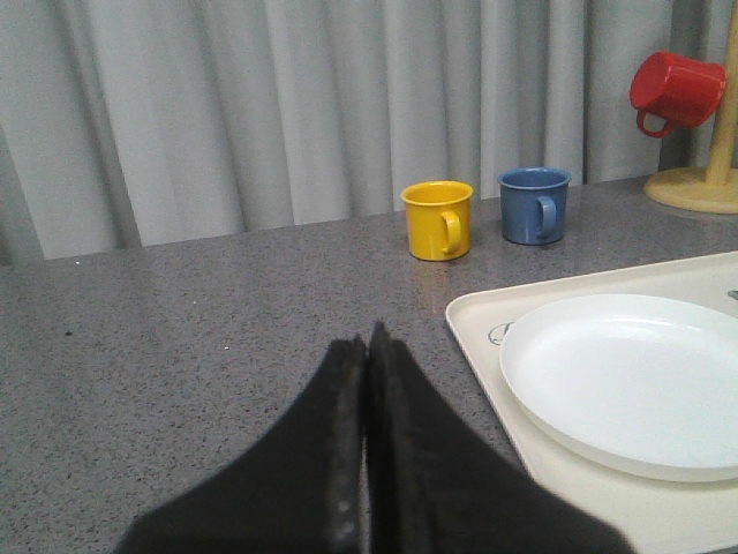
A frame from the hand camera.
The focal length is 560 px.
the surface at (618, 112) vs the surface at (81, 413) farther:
surface at (618, 112)
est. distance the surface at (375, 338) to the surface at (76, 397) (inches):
16.0
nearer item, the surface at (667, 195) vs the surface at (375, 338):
surface at (375, 338)
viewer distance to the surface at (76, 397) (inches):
17.5
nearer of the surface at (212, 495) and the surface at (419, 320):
surface at (212, 495)
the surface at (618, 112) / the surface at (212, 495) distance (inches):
32.8
